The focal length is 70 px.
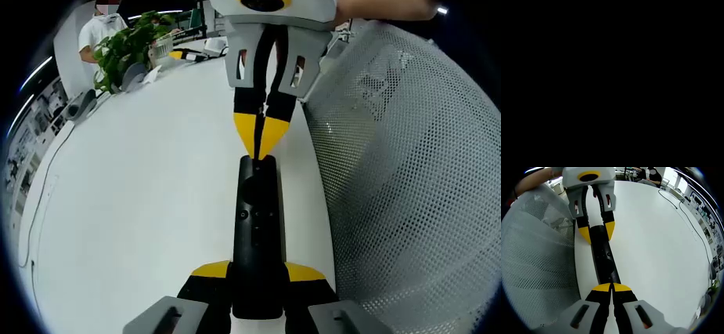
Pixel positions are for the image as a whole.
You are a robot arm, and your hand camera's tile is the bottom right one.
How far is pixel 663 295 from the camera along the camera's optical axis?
116 mm

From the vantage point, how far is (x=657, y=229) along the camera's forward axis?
196 millimetres

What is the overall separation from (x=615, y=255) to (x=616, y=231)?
0.218 feet

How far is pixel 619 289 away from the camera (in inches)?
3.31

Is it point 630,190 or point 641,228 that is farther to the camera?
point 630,190

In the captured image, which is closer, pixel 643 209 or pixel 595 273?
pixel 595 273

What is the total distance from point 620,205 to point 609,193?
0.158m

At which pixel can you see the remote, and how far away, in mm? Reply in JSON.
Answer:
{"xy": [603, 257], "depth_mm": 142}

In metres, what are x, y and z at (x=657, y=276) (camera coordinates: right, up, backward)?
(0.107, -0.062, -0.138)

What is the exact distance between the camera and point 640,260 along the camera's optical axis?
0.154 metres

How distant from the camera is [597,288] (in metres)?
0.083

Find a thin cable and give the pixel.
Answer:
(688, 218)

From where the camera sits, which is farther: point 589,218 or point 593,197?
point 593,197

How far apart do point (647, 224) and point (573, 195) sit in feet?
0.697

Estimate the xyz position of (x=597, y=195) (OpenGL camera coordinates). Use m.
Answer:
(-0.028, 0.104, -0.108)

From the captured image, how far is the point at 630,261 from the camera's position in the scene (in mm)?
155

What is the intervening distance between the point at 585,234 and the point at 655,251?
16.9 centimetres

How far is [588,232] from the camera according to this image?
0.140 meters

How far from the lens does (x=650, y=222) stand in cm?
20.7
